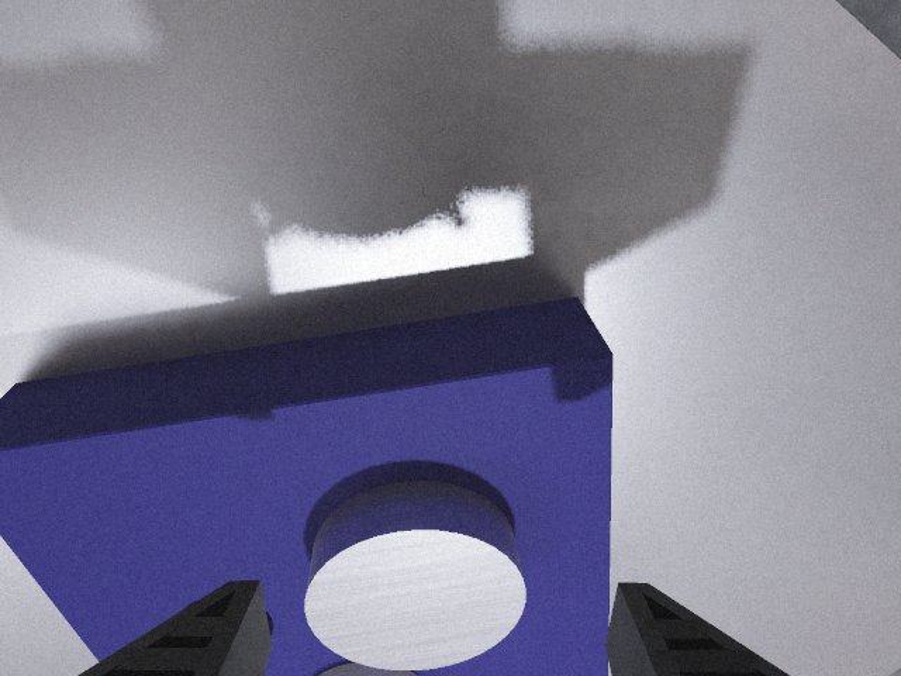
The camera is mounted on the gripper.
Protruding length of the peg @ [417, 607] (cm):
1.4
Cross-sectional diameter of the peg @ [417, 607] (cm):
5.0
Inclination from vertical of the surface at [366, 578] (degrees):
90
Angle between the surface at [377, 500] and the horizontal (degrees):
90
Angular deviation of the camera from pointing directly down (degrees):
30
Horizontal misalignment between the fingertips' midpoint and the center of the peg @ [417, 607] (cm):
3.4
